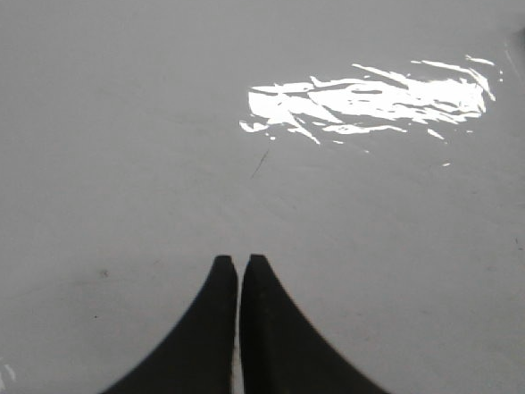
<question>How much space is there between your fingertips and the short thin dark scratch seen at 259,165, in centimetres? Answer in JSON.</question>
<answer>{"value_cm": 10}</answer>
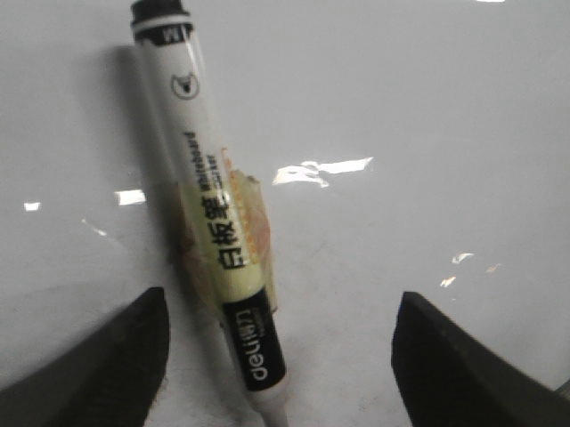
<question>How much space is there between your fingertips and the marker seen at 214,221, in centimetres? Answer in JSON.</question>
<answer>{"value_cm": 3}</answer>
